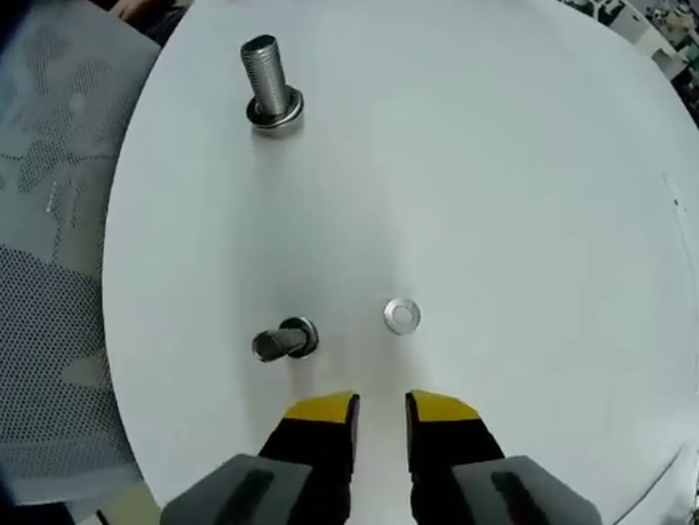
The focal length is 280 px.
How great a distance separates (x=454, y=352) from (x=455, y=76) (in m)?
0.20

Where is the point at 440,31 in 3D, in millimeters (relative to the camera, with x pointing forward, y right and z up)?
(197, 84, 229)

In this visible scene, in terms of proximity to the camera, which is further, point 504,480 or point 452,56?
point 452,56

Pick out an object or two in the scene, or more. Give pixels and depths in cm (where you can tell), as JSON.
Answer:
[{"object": "washer", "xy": [402, 315], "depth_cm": 14.2}, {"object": "taller threaded stud", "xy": [270, 82], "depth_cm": 12.5}, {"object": "white table", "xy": [526, 151], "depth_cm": 16.5}, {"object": "short threaded stud", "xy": [284, 341]}]

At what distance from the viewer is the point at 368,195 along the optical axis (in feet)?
0.51

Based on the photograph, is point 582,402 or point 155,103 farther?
point 155,103

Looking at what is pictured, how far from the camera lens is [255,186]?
159 mm

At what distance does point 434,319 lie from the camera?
0.14m

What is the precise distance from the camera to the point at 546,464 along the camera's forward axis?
0.390ft

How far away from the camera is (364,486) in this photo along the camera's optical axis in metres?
0.12

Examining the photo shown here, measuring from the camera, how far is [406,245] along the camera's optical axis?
0.492 ft

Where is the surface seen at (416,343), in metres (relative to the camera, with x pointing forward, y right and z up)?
(0.139, 0.035, -0.042)

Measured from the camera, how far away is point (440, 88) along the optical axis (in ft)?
0.58

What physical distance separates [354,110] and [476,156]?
87mm

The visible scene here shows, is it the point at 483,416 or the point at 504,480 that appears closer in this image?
the point at 504,480

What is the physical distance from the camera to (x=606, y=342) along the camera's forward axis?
135mm

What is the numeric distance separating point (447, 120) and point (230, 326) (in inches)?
7.44

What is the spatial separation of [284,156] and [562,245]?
190 millimetres
